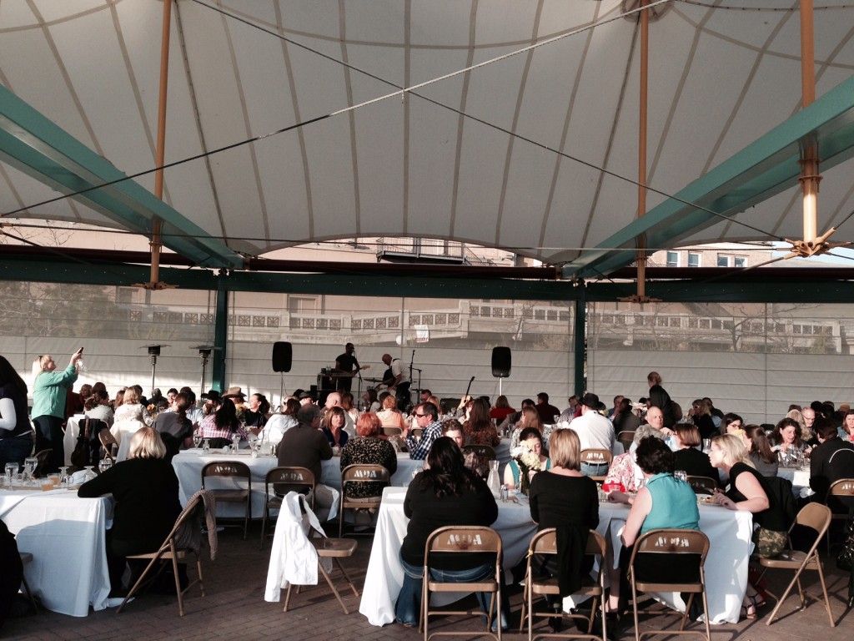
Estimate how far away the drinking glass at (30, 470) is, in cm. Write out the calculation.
Edge pixels: (32, 456), (28, 481)
Actual size ~ 16.9 cm
Apparent size = sqrt((32 - 28)**2 + (481 - 456)**2) = 25 px
Focal length ~ 820 px
Depth = focal length * actual size / apparent size = 820 * 16.9 / 25 = 554.3 cm
